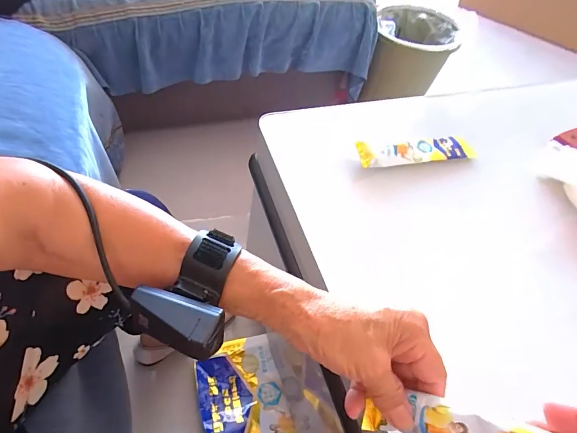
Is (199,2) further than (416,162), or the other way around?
(199,2)

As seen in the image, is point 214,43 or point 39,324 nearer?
point 39,324

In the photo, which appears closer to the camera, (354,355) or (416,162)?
(354,355)

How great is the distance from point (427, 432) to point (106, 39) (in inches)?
36.10

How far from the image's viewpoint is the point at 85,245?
26.0cm

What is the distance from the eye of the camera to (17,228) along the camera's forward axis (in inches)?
9.19

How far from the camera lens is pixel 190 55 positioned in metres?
0.89

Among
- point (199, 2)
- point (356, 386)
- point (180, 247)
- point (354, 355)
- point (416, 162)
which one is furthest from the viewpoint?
point (199, 2)

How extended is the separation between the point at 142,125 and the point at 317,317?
1.21 meters

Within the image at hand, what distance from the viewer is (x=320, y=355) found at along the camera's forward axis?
0.816 ft

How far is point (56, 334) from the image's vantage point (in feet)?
1.02

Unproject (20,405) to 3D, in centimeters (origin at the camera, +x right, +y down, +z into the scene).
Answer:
(-25.9, 18.3, 30.8)

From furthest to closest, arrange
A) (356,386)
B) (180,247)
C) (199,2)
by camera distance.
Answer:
(199,2)
(356,386)
(180,247)

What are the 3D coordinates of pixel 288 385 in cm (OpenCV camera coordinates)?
(-0.4, 33.3, 69.9)

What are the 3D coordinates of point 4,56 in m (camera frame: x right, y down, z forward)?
(-0.501, -0.280, 0.606)

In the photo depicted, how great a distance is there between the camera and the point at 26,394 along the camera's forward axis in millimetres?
311

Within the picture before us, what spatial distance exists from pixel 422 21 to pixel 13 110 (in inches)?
45.14

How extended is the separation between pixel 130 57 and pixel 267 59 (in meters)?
0.34

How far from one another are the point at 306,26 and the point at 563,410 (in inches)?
37.07

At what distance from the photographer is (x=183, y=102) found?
119.7cm

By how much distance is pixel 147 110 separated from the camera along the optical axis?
121.6cm

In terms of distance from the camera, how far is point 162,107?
1.21 m

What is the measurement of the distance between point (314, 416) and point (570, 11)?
2.03 meters
